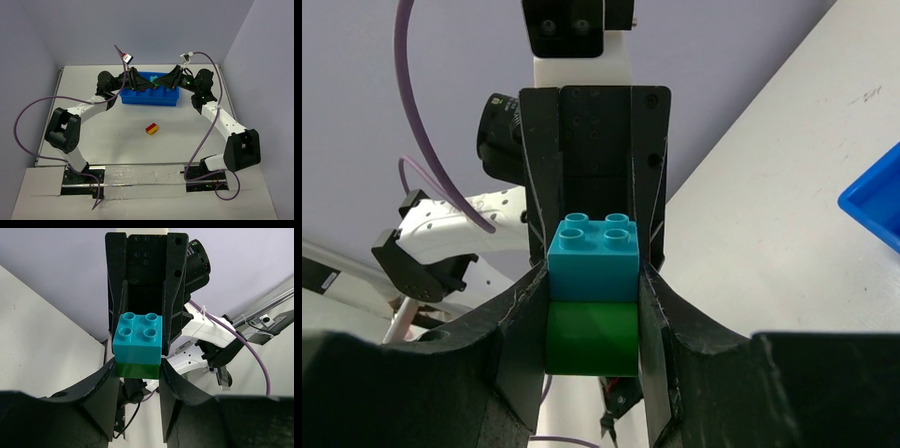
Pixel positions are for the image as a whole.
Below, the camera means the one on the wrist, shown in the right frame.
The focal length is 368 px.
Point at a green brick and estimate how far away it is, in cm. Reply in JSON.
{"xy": [592, 339], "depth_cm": 11.9}
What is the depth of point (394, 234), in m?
0.412
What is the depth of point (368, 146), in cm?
70.2
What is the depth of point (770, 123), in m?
0.663
